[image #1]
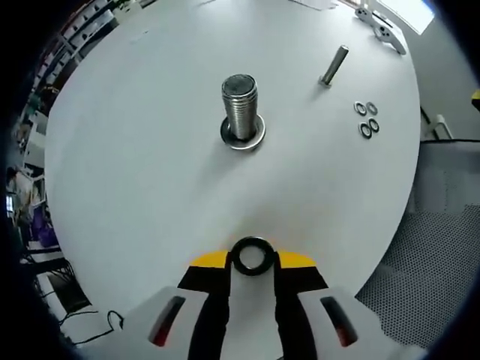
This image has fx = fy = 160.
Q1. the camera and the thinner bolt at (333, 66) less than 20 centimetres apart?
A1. Yes.

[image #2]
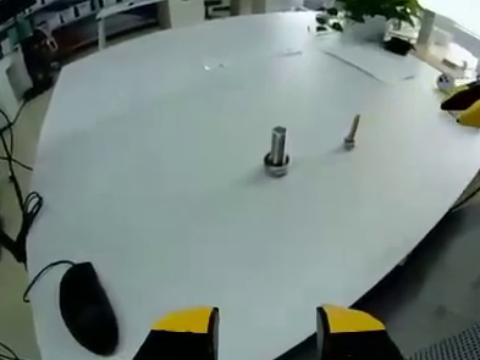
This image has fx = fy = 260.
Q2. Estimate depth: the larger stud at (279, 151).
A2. Approx. 33.0 centimetres.

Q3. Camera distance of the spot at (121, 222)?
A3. Approx. 31.5 centimetres.

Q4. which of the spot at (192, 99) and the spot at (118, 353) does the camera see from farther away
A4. The spot at (192, 99).

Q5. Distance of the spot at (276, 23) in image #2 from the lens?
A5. Approx. 96.5 centimetres.

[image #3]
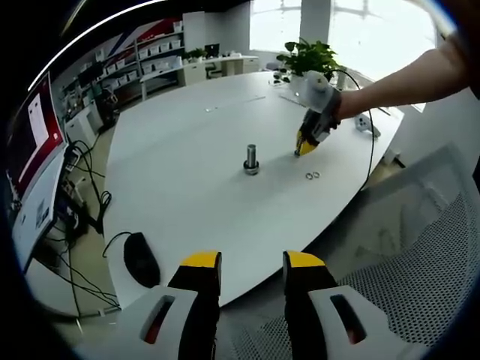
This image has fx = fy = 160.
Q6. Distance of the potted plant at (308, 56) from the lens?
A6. Approx. 70.1 centimetres.

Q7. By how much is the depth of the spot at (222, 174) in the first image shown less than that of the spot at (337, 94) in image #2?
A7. 37.9 centimetres.

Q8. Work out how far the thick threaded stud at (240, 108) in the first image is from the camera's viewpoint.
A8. Approx. 8.0 centimetres.

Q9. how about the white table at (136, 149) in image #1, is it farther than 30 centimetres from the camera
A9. No.

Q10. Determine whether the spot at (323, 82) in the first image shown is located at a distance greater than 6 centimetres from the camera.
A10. Yes.

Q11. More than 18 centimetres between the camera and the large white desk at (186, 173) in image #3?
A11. Yes.

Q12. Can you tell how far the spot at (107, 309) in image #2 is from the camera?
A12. Approx. 22.6 centimetres.

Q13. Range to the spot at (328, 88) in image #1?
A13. Approx. 14.6 centimetres.

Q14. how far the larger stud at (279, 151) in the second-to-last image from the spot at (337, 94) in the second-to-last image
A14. Approx. 28.6 centimetres.

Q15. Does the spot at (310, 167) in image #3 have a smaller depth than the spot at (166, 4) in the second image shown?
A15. Yes.

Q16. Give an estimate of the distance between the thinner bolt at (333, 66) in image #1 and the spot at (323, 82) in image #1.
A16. Approx. 3.3 centimetres.

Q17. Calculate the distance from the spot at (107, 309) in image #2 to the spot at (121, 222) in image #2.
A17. Approx. 12.0 centimetres.

